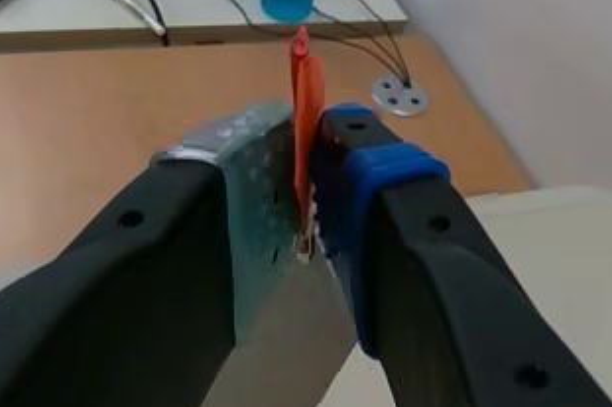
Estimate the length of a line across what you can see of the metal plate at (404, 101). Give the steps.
True size: about 6.7 cm
Opposite edges: (375, 88), (425, 106)
Size in the image = sqrt((425 - 375)^2 + (106 - 88)^2) = 53 px
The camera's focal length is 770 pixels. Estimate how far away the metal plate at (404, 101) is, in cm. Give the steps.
Depth = focal length * true size / size in the image = 770 * 6.7 / 53 = 97.3 cm
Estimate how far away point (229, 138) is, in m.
0.112
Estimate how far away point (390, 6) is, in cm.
110.8
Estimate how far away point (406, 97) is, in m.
0.975
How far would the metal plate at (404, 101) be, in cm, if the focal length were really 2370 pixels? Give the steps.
Depth = focal length * true size / size in the image = 2370 * 6.7 / 53 = 299.6 cm
